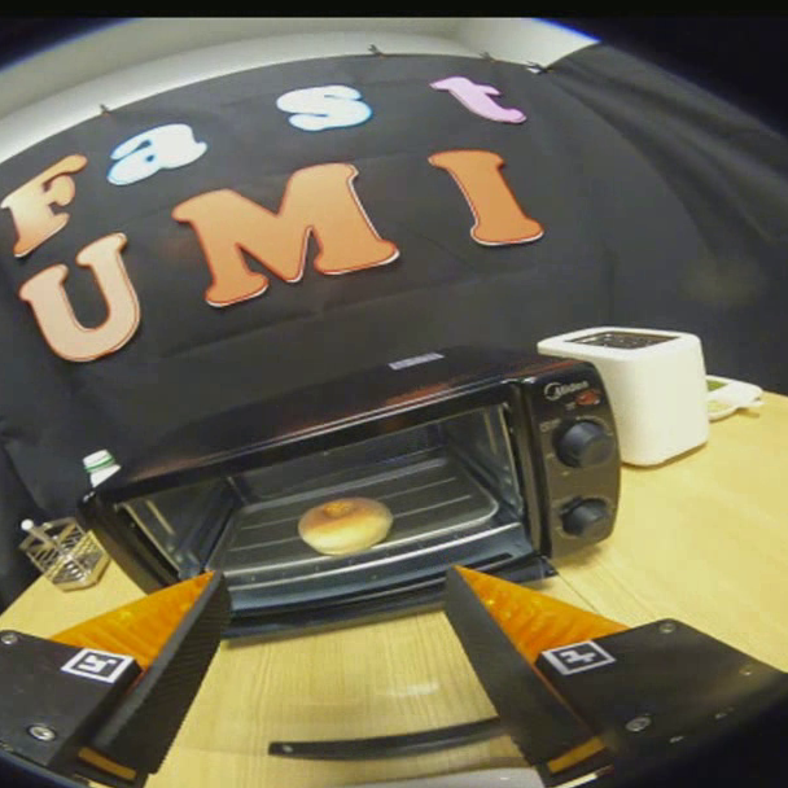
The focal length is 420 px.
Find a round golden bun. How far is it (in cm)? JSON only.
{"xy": [345, 524], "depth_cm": 28.8}
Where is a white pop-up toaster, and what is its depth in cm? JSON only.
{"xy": [642, 389], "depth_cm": 32.6}
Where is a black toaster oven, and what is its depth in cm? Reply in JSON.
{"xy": [401, 397], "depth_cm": 24.1}
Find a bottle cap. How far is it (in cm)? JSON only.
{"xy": [99, 462], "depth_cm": 44.8}
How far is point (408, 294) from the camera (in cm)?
78.2
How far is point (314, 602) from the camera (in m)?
0.275
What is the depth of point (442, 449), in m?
0.411
